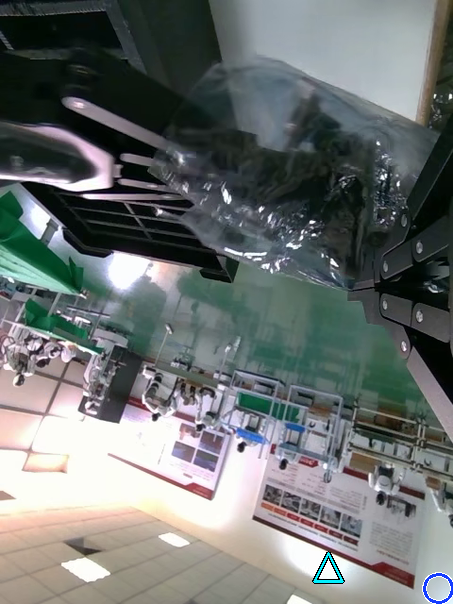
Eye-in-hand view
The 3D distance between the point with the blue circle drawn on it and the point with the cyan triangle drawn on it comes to 1.62 metres.
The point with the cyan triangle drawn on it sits 6.09 metres from the camera.
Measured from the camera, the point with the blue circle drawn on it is 5.67 metres away.
